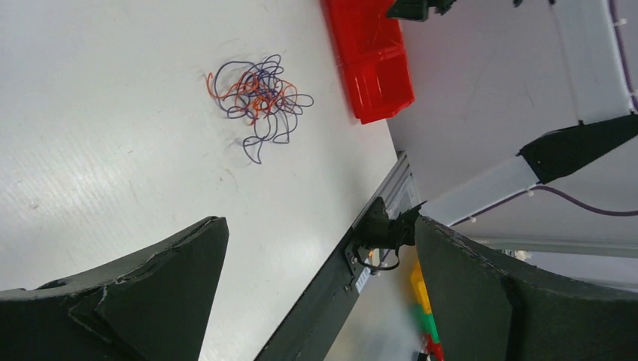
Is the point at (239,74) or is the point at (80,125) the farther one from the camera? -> I think the point at (239,74).
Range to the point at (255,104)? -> I'd estimate 46.6 cm.
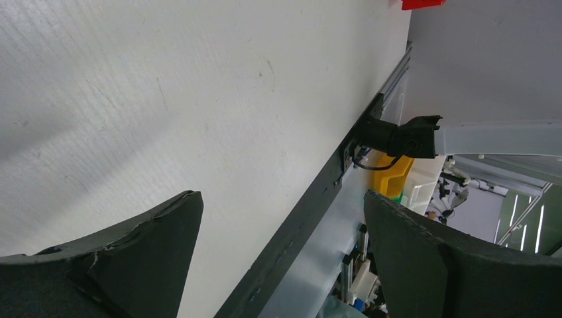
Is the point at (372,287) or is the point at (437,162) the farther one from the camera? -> I think the point at (372,287).
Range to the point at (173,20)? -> I'd estimate 18.7 cm.
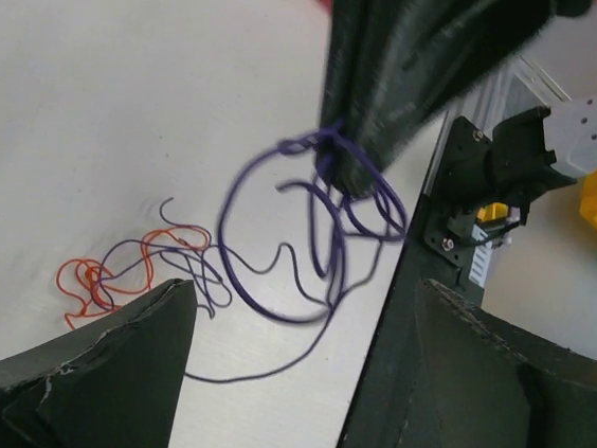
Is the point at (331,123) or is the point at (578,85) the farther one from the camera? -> I think the point at (578,85).
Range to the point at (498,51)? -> I'd estimate 13.4 cm.
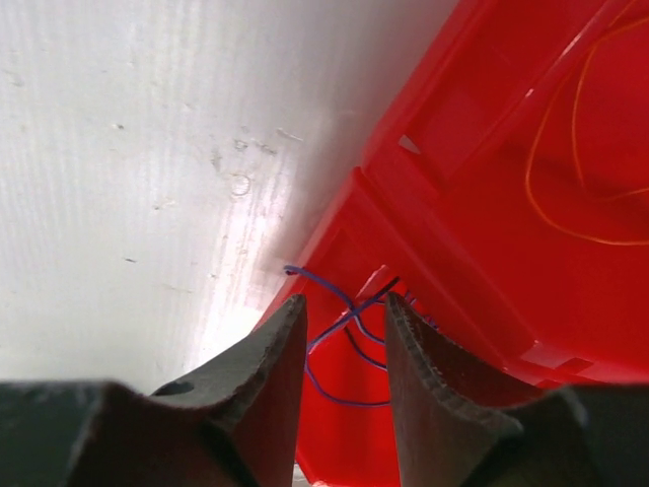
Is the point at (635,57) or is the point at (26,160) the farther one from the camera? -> I think the point at (26,160).
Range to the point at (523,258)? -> I'd estimate 10.9 cm.
